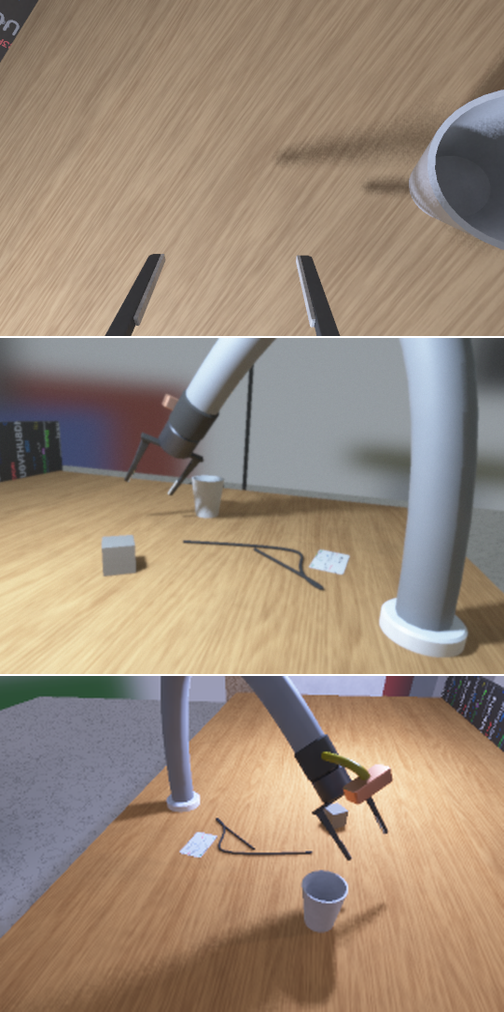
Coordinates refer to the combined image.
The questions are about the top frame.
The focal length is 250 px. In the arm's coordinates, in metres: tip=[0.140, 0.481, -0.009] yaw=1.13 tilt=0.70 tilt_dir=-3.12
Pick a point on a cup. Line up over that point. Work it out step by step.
Cup: pixel (491, 171)
Going straight down, the gripper lands at: (266, 242)
Gap right in the picture: about 0.161 m
Gap up in the picture: about 0.057 m
Picture right, in the arm's axes = (cos(yaw), sin(yaw)) = (cos(1.13), sin(1.13)) = (0.427, 0.904)
Picture up, in the arm's axes = (-sin(yaw), cos(yaw)) = (-0.904, 0.427)
Move = gap right * picture right + gap up * picture up = 0.161 * (0.427, 0.904) + 0.057 * (-0.904, 0.427) = (0.017, 0.170) m
Goal = tip + move = (0.140, 0.481) + (0.017, 0.170) = (0.157, 0.651) m
Length of the move = sqrt(0.017^2 + 0.170^2) = 0.171 m
Lined up before moving (within 0.02 m)? 0.171 >= 0.02, so no
